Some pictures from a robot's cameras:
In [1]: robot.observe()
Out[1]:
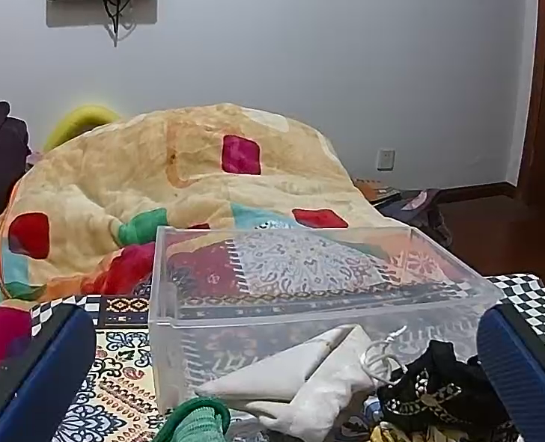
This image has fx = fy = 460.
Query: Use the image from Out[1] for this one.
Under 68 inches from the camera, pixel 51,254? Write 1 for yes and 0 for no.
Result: 1
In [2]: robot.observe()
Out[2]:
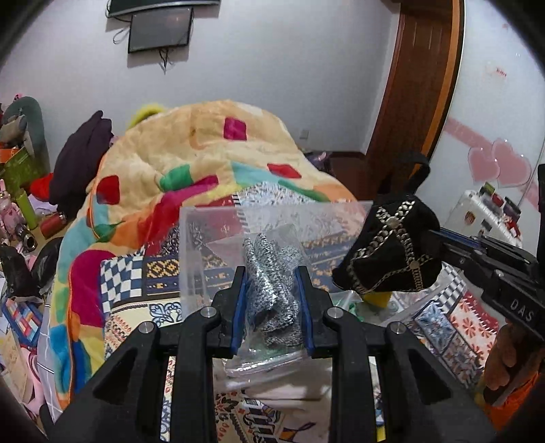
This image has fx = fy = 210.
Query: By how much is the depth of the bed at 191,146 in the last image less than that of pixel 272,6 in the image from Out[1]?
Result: 41.8 inches.
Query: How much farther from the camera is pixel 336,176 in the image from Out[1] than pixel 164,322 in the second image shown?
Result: 33.9 inches.
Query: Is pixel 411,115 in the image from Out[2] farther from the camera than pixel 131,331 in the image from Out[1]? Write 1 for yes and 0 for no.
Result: 1
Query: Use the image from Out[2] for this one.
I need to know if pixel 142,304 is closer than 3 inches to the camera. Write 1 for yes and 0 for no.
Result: 0
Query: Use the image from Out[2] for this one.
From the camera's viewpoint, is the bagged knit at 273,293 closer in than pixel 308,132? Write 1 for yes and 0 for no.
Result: 1
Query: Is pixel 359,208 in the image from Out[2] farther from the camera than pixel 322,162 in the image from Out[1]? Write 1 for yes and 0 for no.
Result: 0
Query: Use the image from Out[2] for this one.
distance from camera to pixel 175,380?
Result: 1.7 inches.
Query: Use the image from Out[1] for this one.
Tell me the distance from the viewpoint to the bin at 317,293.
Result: 18.5 inches.
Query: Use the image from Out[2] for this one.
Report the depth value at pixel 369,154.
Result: 83.4 inches.
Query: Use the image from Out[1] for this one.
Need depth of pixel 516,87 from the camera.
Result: 85.8 inches.
